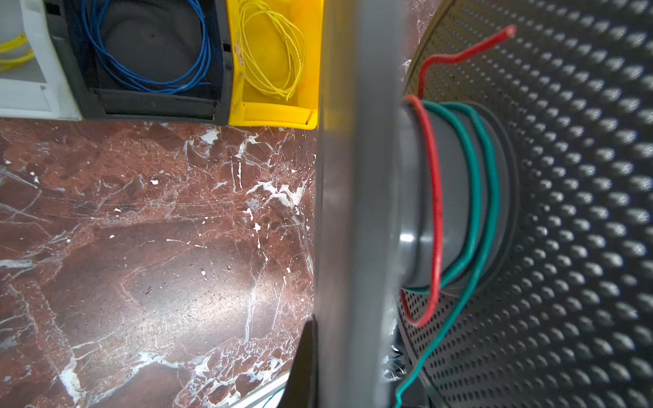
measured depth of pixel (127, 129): 23.8 cm
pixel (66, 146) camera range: 21.4 cm
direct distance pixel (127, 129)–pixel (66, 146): 4.9 cm
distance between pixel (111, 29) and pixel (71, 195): 15.7 cm
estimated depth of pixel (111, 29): 22.4 cm
